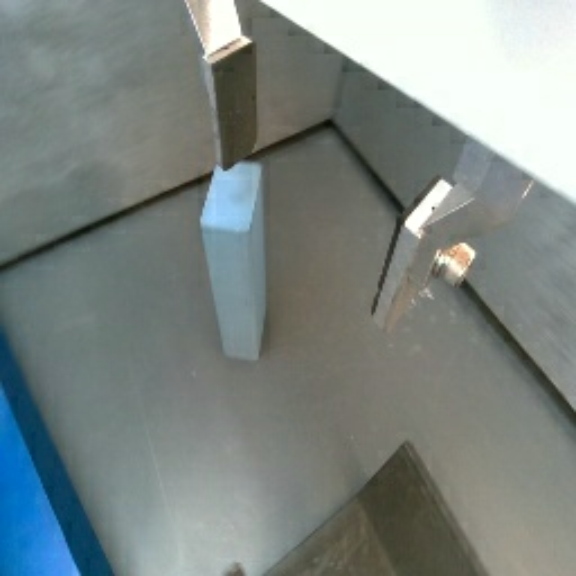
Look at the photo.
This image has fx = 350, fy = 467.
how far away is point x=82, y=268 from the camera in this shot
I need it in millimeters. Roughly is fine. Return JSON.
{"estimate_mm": 293}

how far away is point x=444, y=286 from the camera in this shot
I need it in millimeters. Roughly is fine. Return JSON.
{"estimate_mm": 287}

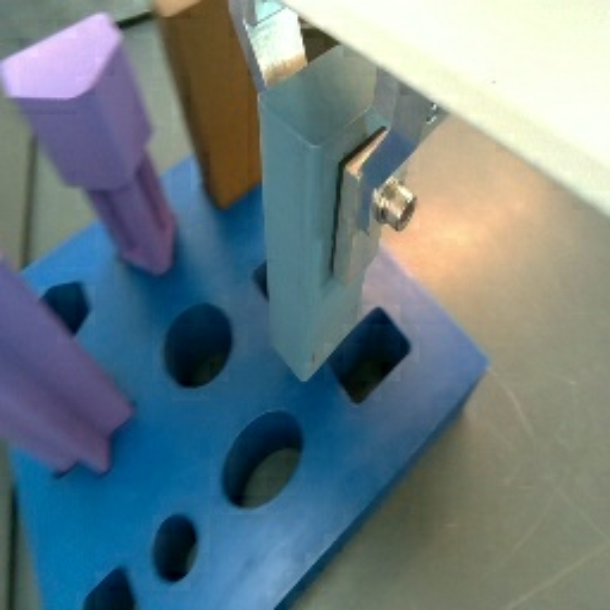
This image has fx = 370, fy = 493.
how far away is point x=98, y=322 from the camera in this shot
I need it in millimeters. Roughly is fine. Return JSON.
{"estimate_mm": 234}

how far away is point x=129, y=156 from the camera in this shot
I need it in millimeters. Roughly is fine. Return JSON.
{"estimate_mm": 191}

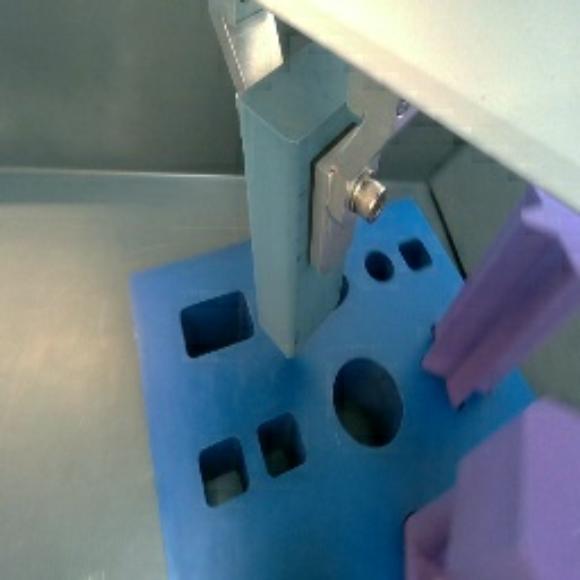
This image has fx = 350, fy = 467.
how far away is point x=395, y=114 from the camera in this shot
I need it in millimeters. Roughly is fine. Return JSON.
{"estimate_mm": 94}

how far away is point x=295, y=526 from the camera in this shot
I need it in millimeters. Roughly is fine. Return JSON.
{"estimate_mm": 178}

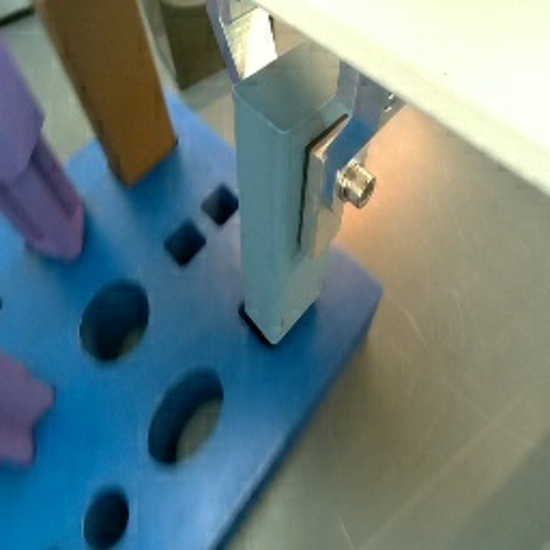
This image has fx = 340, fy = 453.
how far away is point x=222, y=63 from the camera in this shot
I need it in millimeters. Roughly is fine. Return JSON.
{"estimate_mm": 374}

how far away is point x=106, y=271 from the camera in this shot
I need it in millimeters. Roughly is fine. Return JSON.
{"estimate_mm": 220}

